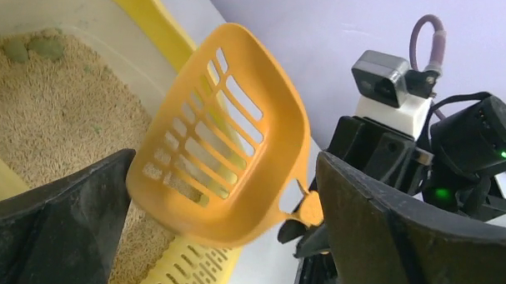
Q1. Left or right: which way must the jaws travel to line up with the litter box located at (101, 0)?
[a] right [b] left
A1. b

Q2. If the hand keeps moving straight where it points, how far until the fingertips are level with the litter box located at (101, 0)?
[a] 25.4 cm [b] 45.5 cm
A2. a

